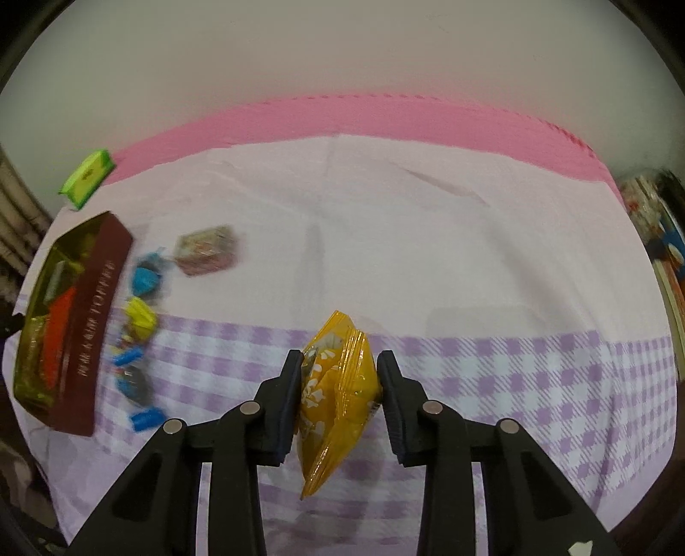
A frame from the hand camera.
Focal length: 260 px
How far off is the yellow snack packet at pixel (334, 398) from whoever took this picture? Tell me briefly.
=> It's 88 millimetres away.
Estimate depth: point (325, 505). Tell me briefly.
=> I'd estimate 116 millimetres.
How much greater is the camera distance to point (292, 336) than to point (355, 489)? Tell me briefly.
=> Point (292, 336) is farther by 50 millimetres.
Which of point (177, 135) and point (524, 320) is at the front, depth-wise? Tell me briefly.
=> Point (524, 320), I think.
